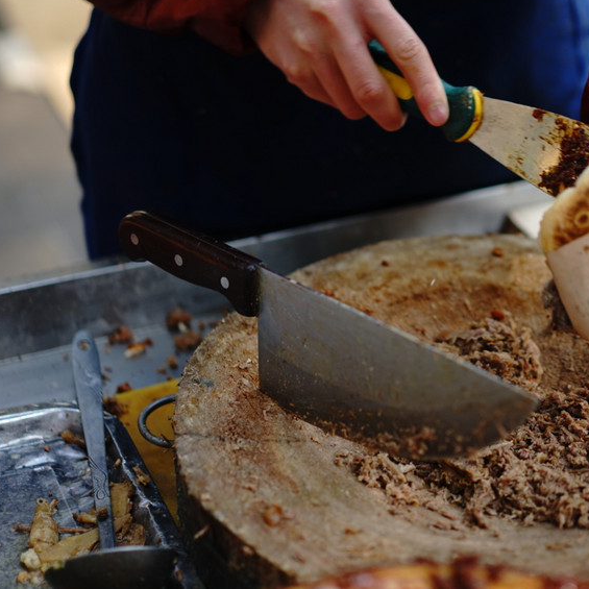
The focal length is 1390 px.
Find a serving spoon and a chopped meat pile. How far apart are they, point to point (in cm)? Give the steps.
Serving spoon: at (108, 551), depth ≈ 88.1 cm
Chopped meat pile: at (538, 455), depth ≈ 100.4 cm
Gap in the image plane ≈ 27.9 cm
Depth gap = 100.4 − 88.1 = 12.3 cm
Straight-line distance = √(gap in the image plane² + depth gap²) = √(27.9² + 12.3²) = 30.5 cm
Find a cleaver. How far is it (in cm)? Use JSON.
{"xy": [339, 357], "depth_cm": 97.4}
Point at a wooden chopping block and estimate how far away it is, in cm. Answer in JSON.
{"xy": [353, 523], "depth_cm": 90.5}
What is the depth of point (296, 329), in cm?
99.0
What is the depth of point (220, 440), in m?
0.96
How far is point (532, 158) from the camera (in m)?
1.03
